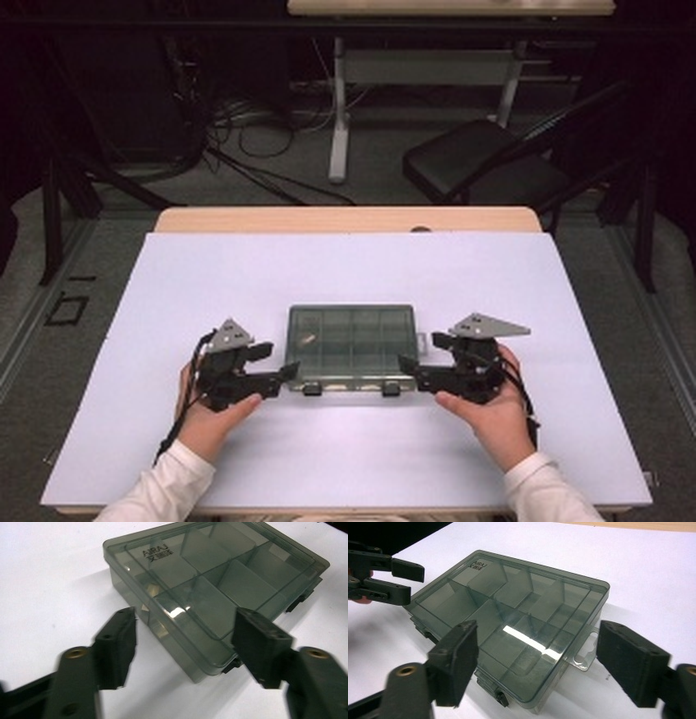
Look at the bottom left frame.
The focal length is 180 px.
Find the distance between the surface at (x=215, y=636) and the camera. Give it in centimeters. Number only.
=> 11.0
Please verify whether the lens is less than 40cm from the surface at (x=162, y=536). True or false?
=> true
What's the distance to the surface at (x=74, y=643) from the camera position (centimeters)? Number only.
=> 14.0
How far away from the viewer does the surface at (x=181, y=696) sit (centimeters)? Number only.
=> 13.1
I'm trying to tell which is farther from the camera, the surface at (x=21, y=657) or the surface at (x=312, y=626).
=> surface at (x=312, y=626)
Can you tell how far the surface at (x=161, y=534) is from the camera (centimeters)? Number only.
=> 17.6
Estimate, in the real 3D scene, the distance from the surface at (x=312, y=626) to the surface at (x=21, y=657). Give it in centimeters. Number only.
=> 27.9
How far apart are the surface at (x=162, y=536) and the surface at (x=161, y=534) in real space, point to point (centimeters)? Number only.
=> 0.4
